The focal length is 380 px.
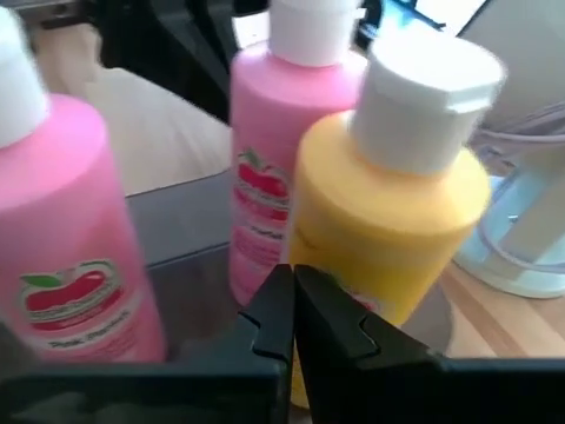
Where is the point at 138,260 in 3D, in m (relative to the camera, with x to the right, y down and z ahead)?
(-0.052, 0.018, 0.135)

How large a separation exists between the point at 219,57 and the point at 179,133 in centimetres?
16.0

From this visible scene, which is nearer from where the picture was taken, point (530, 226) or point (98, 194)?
point (98, 194)

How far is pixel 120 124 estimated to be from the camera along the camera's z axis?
0.329m

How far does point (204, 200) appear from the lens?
0.276 m

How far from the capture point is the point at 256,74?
122mm

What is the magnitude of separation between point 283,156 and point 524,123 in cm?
11.8

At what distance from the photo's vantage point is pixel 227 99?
0.570ft

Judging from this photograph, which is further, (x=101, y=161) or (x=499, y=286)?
(x=499, y=286)

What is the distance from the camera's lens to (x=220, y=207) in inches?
10.74

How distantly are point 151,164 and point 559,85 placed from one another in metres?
0.258

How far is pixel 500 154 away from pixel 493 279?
0.286 ft

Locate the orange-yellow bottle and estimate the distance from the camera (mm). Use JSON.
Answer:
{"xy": [384, 224], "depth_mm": 81}

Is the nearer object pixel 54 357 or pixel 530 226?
pixel 54 357

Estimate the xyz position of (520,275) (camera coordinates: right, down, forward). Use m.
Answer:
(0.143, 0.038, 0.236)

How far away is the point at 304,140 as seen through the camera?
0.097m

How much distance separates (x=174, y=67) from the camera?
0.561 feet

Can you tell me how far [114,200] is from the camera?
4.21 inches
